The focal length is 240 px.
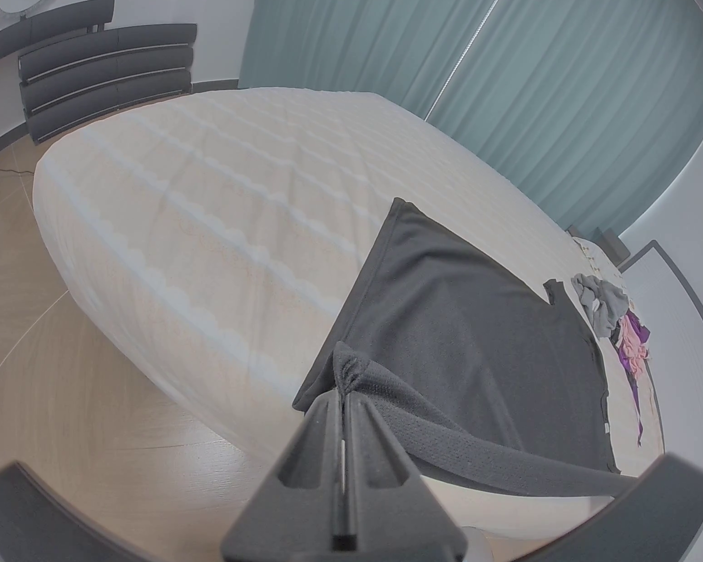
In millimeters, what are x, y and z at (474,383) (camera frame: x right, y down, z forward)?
(125, 104, 214)

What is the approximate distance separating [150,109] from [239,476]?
0.734m

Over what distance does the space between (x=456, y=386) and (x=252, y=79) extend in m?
2.506

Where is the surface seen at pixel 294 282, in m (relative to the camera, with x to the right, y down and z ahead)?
(-0.050, 0.001, 0.206)

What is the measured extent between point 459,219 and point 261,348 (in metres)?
0.424

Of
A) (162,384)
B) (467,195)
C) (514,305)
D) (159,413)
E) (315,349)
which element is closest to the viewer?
(315,349)

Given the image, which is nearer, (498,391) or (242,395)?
(242,395)

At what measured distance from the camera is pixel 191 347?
15.0cm

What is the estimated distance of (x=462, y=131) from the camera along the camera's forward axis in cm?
130.7

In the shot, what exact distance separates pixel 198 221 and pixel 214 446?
488mm

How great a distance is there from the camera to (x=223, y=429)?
0.201 meters

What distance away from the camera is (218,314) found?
0.164m

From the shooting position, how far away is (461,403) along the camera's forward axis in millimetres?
196

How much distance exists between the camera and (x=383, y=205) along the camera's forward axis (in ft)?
1.121

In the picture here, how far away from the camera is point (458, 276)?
300 mm

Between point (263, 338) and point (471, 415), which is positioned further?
point (471, 415)

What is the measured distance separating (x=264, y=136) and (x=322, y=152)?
10.1cm

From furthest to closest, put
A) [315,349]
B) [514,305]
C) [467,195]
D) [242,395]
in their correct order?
1. [467,195]
2. [514,305]
3. [315,349]
4. [242,395]

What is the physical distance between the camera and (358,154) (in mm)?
426

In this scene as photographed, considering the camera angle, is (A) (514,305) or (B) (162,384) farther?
(A) (514,305)

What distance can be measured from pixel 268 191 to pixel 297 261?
10.5 centimetres

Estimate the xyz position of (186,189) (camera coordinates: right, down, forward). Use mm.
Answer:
(-176, -98, 210)

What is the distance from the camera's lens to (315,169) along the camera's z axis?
1.071ft
